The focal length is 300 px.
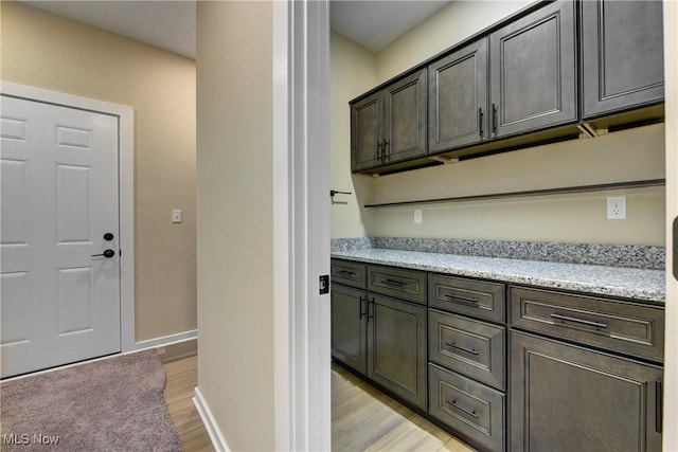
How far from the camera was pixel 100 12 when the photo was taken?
7.20ft

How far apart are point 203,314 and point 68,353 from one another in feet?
5.07

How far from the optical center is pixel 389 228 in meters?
2.69

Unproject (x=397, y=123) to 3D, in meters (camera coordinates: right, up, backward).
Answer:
(0.44, 0.77, -2.21)

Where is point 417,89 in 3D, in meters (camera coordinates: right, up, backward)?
(0.55, 0.95, -2.05)

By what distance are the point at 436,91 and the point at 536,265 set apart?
1.22 meters

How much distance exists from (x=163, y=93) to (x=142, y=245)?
1371 mm

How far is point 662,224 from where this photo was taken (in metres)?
1.35

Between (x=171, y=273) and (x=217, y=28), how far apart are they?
2130 mm

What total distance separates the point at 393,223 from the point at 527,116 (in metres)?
1.34

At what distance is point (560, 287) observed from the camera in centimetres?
112

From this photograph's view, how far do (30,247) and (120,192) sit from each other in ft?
2.24

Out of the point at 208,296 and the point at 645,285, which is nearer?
the point at 645,285

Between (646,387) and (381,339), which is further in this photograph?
(381,339)

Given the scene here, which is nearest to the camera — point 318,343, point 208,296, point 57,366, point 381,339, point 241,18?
point 318,343

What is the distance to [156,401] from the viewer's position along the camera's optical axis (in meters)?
1.78

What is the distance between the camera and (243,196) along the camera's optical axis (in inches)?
45.4

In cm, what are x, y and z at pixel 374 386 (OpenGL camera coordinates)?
(24, -108, -198)

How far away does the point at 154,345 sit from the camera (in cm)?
261

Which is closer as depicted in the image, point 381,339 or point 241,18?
point 241,18

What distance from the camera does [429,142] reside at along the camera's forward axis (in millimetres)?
1998

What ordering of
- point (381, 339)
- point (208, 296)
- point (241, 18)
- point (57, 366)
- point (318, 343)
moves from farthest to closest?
point (57, 366) → point (381, 339) → point (208, 296) → point (241, 18) → point (318, 343)

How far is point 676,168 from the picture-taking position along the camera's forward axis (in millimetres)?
429
